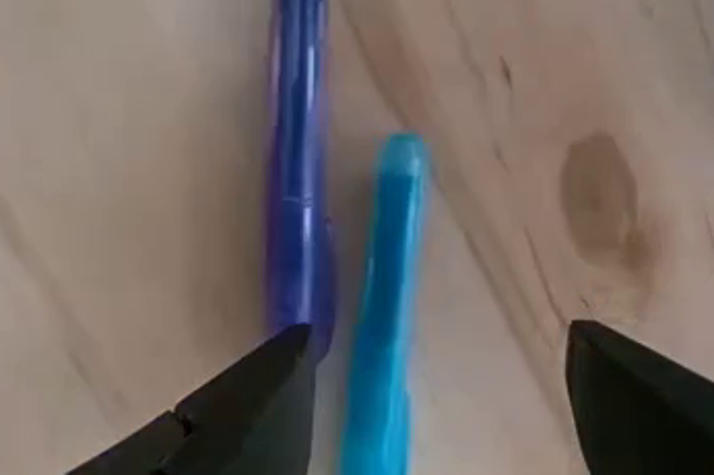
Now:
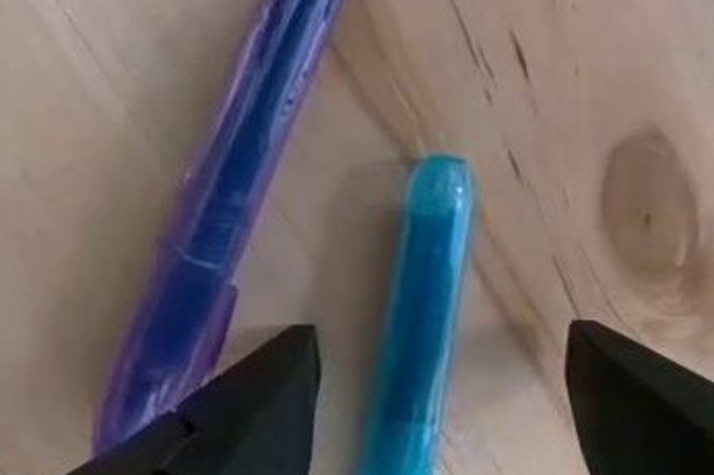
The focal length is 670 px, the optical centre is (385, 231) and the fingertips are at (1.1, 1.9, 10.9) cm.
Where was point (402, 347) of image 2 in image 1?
[379, 280]
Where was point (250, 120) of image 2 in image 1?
[295, 92]
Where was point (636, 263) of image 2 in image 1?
[588, 239]
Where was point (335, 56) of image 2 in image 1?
[361, 52]
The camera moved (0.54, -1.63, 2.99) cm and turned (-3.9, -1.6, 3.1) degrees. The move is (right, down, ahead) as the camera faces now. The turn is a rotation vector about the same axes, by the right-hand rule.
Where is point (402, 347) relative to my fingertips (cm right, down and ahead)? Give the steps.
In image 1: (379, 280)
Lens distortion: small
Without the rotation = (379, 280) rotated by (3.9, 1.6, -3.1) degrees = (399, 234)
Shift in y = 234 - 347 = -113 px
Pixels from centre = 234 - 231 = 3 px
Depth = (focal length · move down - pixels from centre · move ahead) / shift = (670 · (-1.63) - 3 · 2.99) / (-113) = (-1092.1 - 8.97) / (-113) = -1101.07 / (-113) = 9.7 cm
Right of the camera = (x - centre x) · depth / focal length = (402 - 385) · 9.7 / 670 = 0.2 cm
Down from the camera = (y - centre y) · depth / focal length = (347 - 231) · 9.7 / 670 = 1.7 cm
From the fingertips = (right, down, depth) - fingertips = (0.2, 1.7, 9.7) - (1.1, 1.9, 10.9) = (-0.9, -0.2, -1.2) cm
Would the fingertips close on that exact spot? yes
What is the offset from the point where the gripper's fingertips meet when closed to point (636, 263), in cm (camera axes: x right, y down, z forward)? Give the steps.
In image 1: (588, 239)
Lens distortion: small
Without the rotation = (588, 239) rotated by (3.9, 1.6, -3.1) degrees = (608, 182)
Shift in y = 182 - 263 = -81 px
Pixels from centre = 182 - 231 = -49 px
Depth = (focal length · move down - pixels from centre · move ahead) / shift = (670 · (-1.63) - (-49) · 2.99) / (-81) = (-1092.1 - (-146.51)) / (-81) = -945.59 / (-81) = 11.7 cm
Right of the camera = (x - centre x) · depth / focal length = (636 - 385) · 11.7 / 670 = 4.4 cm
Down from the camera = (y - centre y) · depth / focal length = (263 - 231) · 11.7 / 670 = 0.6 cm
From the fingertips = (right, down, depth) - fingertips = (4.4, 0.6, 11.7) - (1.1, 1.9, 10.9) = (3.3, -1.3, 0.8) cm
Would the fingertips close on that exact spot? maybe
